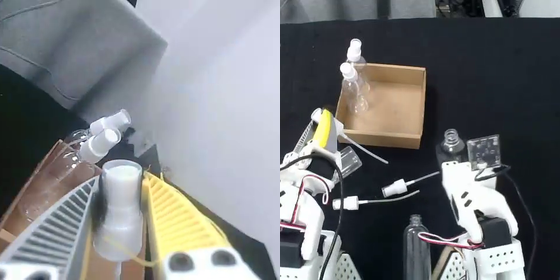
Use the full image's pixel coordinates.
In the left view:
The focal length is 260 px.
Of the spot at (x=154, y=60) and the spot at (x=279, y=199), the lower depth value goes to the spot at (x=154, y=60).
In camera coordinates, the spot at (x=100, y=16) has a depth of 57.8 cm.
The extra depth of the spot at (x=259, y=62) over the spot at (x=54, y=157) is 81.3 cm.
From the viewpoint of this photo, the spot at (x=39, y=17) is 55.2 cm away.
